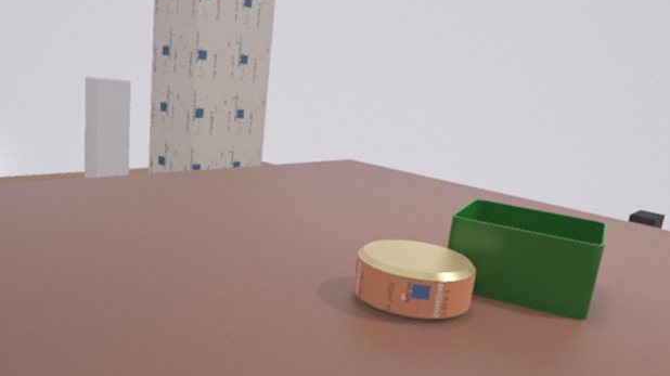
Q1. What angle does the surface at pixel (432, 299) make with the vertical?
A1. 0°

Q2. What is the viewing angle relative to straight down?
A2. 79°

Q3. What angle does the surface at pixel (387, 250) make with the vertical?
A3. 90°

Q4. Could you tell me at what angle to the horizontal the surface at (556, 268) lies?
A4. 90°

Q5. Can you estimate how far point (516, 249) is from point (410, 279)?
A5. 10 cm

